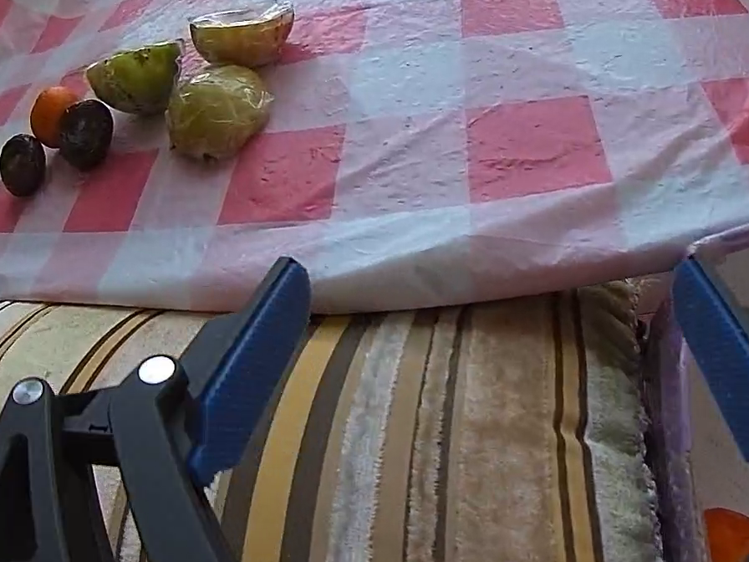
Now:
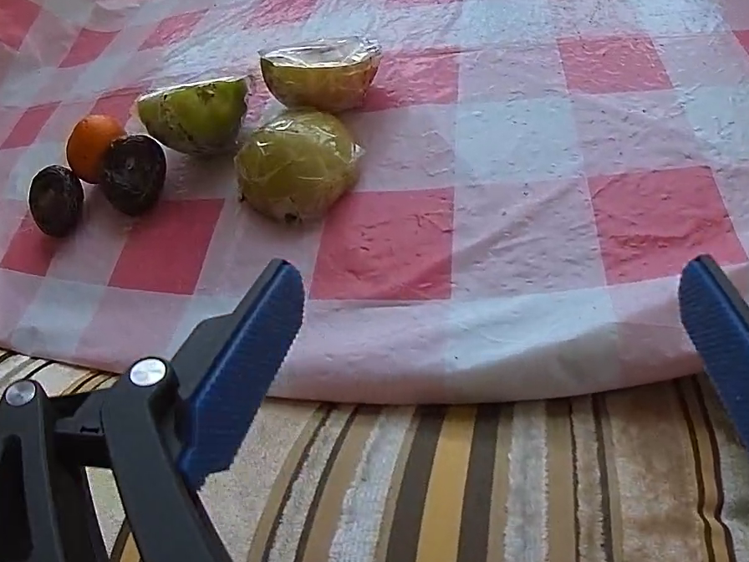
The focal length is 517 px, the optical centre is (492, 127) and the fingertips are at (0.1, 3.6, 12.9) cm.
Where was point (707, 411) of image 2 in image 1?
[582, 332]
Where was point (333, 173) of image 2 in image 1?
[242, 116]
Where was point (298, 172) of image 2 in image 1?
[211, 116]
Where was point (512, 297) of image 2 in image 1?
[383, 215]
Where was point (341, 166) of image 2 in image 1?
[249, 111]
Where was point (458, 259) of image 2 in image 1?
[341, 185]
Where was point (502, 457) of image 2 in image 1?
[360, 357]
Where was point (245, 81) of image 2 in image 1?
[176, 44]
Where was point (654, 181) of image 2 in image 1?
[529, 110]
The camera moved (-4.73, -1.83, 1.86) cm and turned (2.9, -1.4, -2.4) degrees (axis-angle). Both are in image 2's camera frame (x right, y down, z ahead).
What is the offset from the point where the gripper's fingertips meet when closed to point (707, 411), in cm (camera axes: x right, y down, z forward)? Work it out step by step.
Same point in image 1: (582, 332)
Lens distortion: too large to triangulate
Depth by eye ≈ 16.6 cm
Right of the camera ≈ 8.3 cm
Down from the camera ≈ 11.0 cm
Offset = (right, down, depth) − fingertips = (8.3, 11.0, 16.6) − (0.1, 3.6, 12.9) = (8.2, 7.4, 3.7) cm
Is that point where the fingertips would close? no
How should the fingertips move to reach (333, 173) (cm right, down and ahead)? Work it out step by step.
Same point in image 1: (242, 116)
Lens distortion: too large to triangulate
Depth by eye ≈ 21.6 cm
Right of the camera ≈ -6.9 cm
Down from the camera ≈ 2.0 cm
Offset = (right, down, depth) − fingertips = (-6.9, 2.0, 21.6) − (0.1, 3.6, 12.9) = (-7.0, -1.6, 8.7) cm
Is that point where the fingertips would close? no
